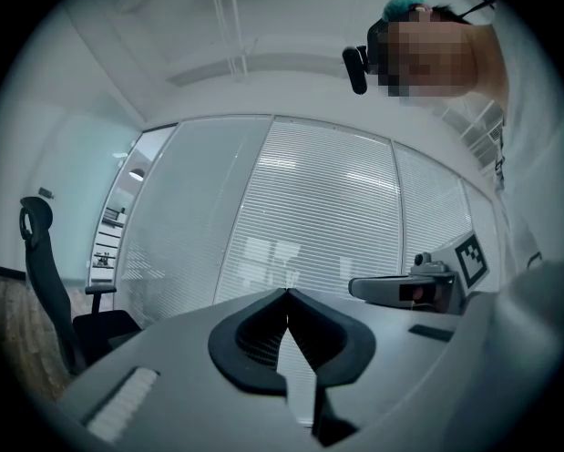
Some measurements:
**Question:** Tell me the distance from the viewpoint to point column 367, row 212. Tell me briefly.
**Answer:** 82.7 centimeters, roughly.

**Question:** Need depth of point column 283, row 217 from the camera. Tell me briefly.
**Answer:** Roughly 84.7 centimeters from the viewpoint.

**Question:** How much distance separates the camera from point column 209, row 141? Tell me briefly.
**Answer:** It's 105.2 centimeters away.

**Question:** What depth would a depth sensor at the camera report for point column 269, row 161? Tell me briefly.
**Answer:** Roughly 95.6 centimeters from the viewpoint.

**Question:** the depth at point column 263, row 283? Tell me briefly.
**Answer:** Depth: 75.5 centimeters.

**Question:** What's the distance from my viewpoint to point column 259, row 287? Tell me briefly.
**Answer:** The depth is 75.2 centimeters.

**Question:** Estimate the distance that separates point column 269, row 161 and point column 283, row 217. Tell me briefly.
**Answer:** About 45.0 centimeters.

**Question:** Point column 259, row 287 from point column 367, row 212, distance? Tell me briefly.
**Answer:** About 83.4 centimeters.

